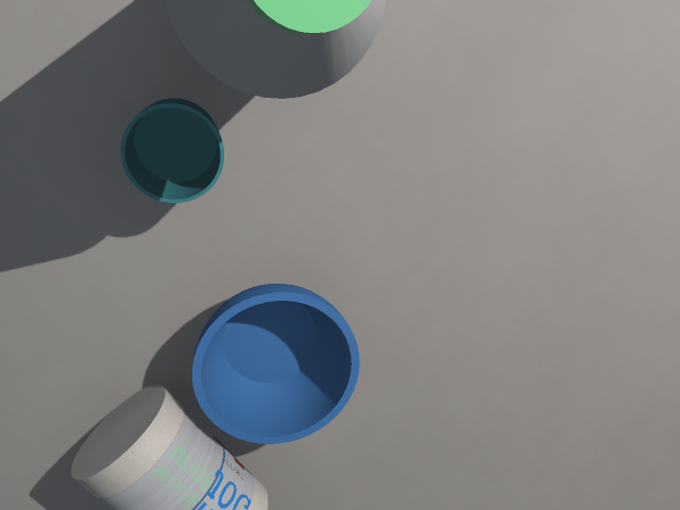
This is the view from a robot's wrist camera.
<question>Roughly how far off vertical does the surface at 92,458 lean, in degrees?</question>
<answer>0</answer>
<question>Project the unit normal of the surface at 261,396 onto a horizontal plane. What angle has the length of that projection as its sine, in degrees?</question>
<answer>61</answer>
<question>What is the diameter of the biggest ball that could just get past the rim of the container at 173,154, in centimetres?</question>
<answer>4.1</answer>
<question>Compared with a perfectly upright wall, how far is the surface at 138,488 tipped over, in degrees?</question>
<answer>90</answer>
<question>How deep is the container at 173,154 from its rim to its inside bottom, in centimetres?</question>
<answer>3.9</answer>
